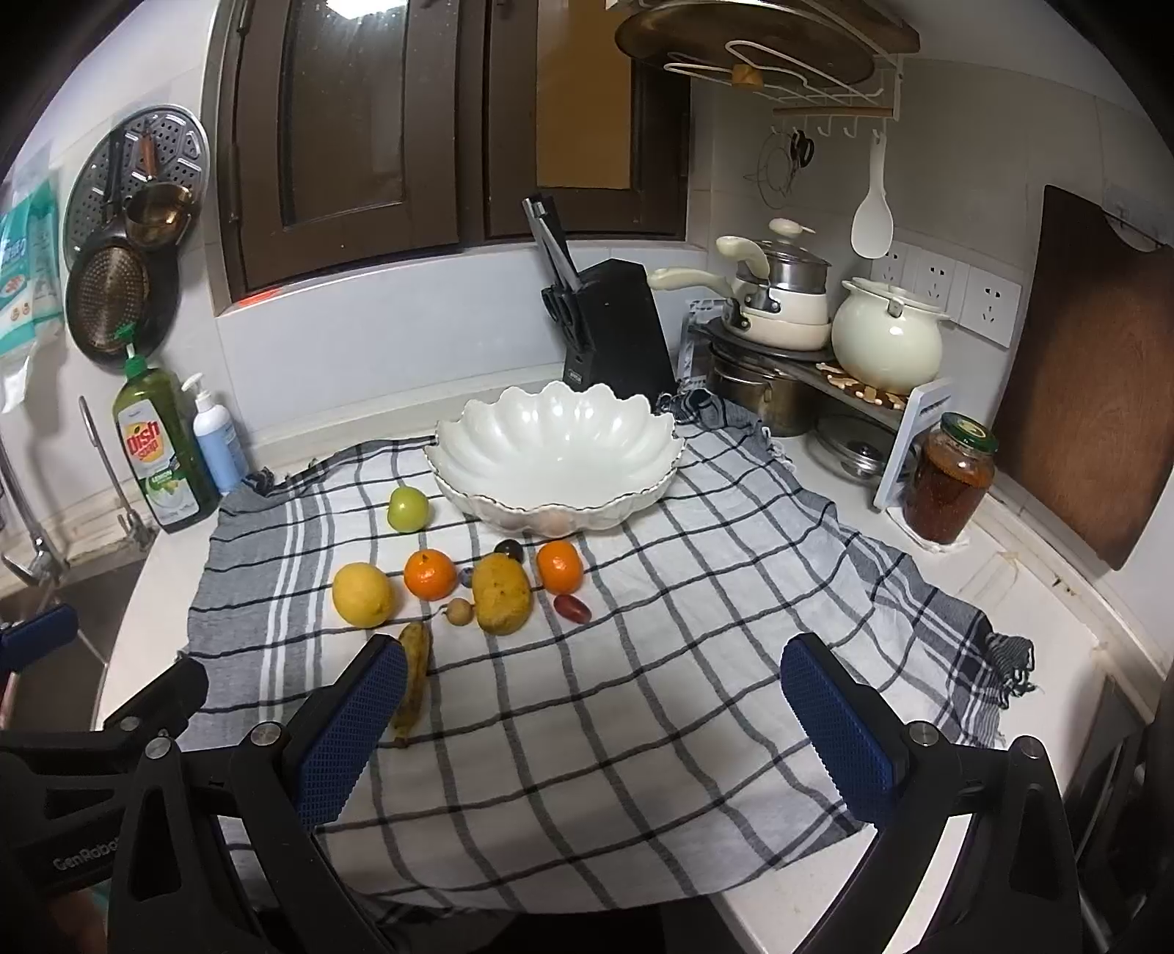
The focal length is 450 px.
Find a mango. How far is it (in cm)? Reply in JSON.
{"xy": [501, 592], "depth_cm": 35.6}
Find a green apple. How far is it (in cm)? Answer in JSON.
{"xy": [408, 508], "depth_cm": 43.9}
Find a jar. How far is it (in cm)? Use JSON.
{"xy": [946, 487], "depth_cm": 40.7}
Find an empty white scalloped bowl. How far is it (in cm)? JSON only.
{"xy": [554, 454], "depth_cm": 57.6}
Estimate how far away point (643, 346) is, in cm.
60.6
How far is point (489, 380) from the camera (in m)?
0.668
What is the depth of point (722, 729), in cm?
29.0
